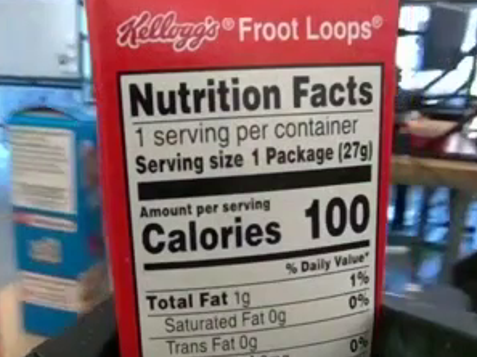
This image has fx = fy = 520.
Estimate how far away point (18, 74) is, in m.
4.152
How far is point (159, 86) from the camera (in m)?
0.071
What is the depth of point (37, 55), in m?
4.078
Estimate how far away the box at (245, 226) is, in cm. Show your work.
True size: about 4.3 cm
Endpoints: (105, 226), (384, 226)
Apparent size = 384 - 105 = 279 px
Depth = focal length * true size / apparent size = 520 * 4.3 / 279 = 8.0 cm
